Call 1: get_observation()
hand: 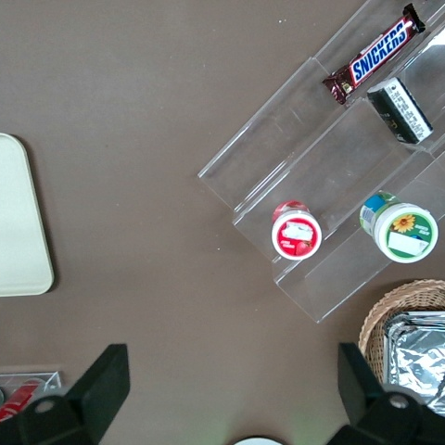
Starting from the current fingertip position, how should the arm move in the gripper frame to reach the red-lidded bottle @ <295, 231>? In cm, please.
Right: 5.0 cm, up: 1.4 cm, forward: 24.1 cm.
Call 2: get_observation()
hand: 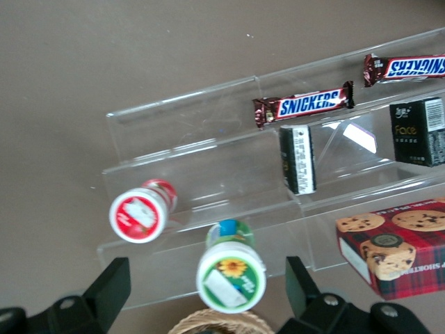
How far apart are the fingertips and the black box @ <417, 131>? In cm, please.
Approx. 27.2 cm.
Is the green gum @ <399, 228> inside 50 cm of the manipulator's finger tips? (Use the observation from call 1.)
Yes.
